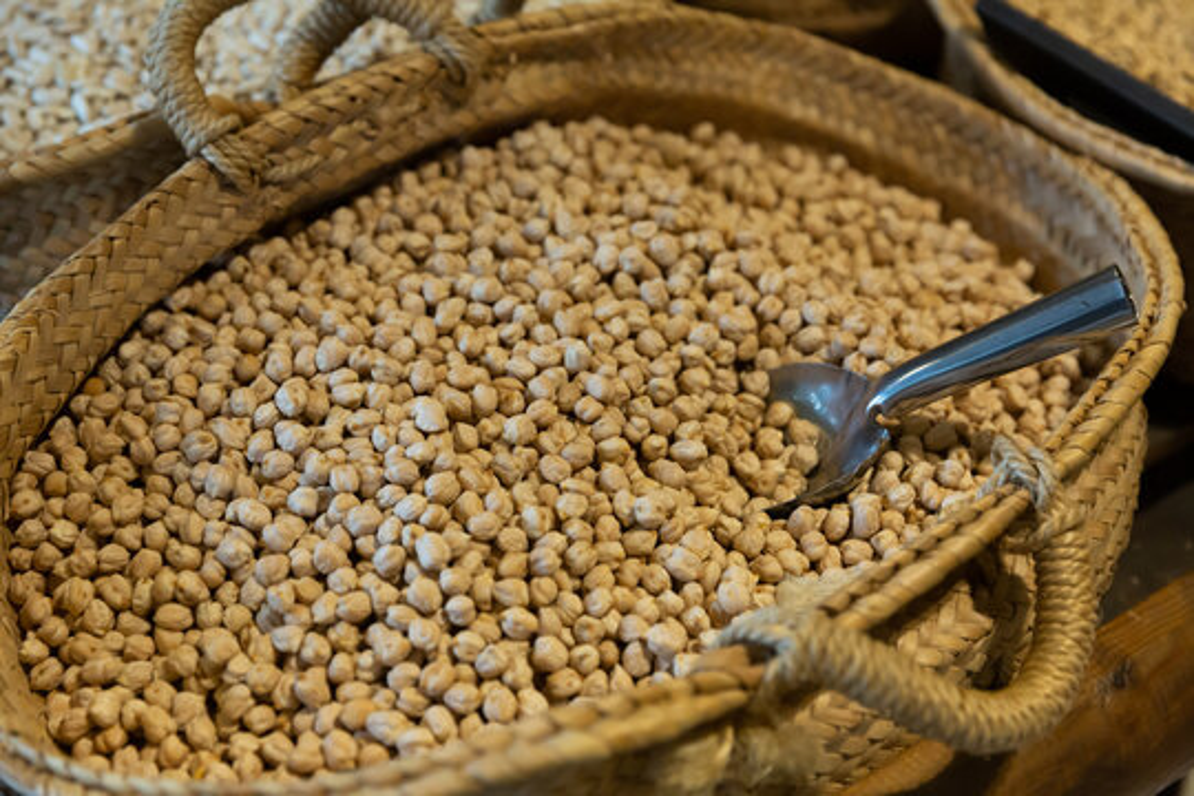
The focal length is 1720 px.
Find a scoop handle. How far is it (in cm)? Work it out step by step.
Pixel: (1009, 343)
Opposite edges: (867, 405), (1128, 292)
Apparent size = sqrt((1128 - 867)**2 + (405 - 292)**2) = 284 px
Real size ~ 9.3 cm
Distance from the camera = focal length * real size / apparent size = 1720 * 9.3 / 284 = 56.3 cm
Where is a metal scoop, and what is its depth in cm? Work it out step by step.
Pixel: (936, 376)
Opposite edges: (768, 509), (1126, 288)
Apparent size = sqrt((1126 - 768)**2 + (509 - 288)**2) = 421 px
Real size ~ 14.2 cm
Distance from the camera = focal length * real size / apparent size = 1720 * 14.2 / 421 = 58.0 cm
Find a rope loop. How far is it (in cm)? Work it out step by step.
Pixel: (923, 686)
Opposite edges: (759, 690), (1095, 593)
Apparent size = sqrt((1095 - 759)**2 + (690 - 593)**2) = 350 px
Real size ~ 9.9 cm
Distance from the camera = focal length * real size / apparent size = 1720 * 9.9 / 350 = 48.7 cm
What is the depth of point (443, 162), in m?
0.680
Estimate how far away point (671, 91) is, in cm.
71.2
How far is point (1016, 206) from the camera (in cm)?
69.4
